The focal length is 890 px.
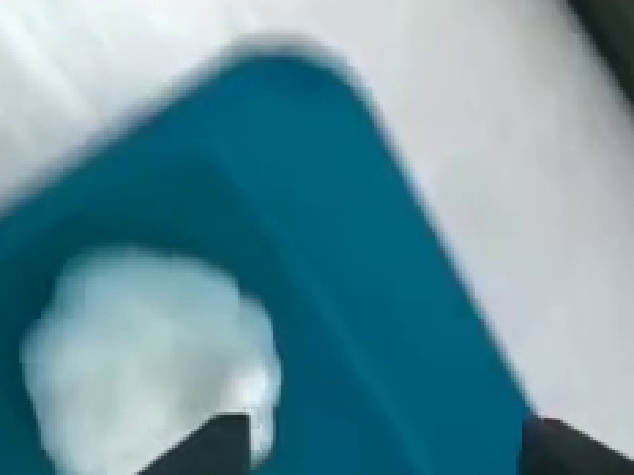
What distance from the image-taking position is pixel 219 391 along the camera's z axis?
0.540ft

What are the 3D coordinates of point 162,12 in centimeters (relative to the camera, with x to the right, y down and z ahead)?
(-3.6, -5.2, 20.7)

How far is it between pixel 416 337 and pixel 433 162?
1.83 inches

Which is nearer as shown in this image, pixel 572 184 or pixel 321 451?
pixel 321 451

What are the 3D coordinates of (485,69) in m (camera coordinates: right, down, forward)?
(0.045, -0.045, 0.240)

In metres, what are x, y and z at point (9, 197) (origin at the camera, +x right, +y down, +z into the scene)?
(-0.068, -0.009, 0.196)

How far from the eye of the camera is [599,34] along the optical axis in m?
0.251

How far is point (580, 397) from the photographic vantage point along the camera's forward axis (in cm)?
25.9

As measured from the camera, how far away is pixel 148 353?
0.557 ft

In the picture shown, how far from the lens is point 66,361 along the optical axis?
6.84 inches

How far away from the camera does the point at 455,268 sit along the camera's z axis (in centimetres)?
23.8

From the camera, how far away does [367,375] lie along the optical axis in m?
0.232

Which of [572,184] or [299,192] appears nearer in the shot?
[299,192]

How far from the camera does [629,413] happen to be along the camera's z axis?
0.876 ft

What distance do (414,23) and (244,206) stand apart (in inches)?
2.57

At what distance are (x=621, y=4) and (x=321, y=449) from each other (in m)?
0.144

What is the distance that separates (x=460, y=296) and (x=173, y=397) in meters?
0.099

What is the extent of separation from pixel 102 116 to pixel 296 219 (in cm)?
5.3

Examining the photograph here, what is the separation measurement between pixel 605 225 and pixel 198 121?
12.4 centimetres

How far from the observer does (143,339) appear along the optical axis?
172mm
